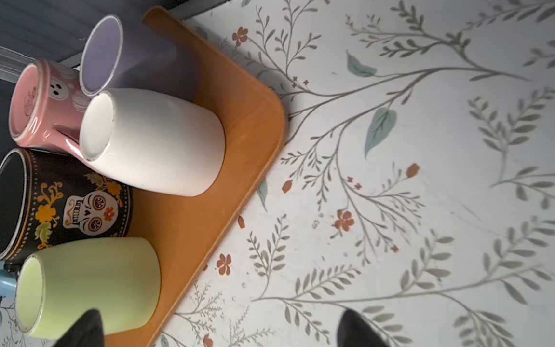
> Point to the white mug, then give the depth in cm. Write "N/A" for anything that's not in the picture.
(155, 140), 23 cm
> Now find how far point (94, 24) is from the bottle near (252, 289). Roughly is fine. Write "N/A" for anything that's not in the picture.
N/A
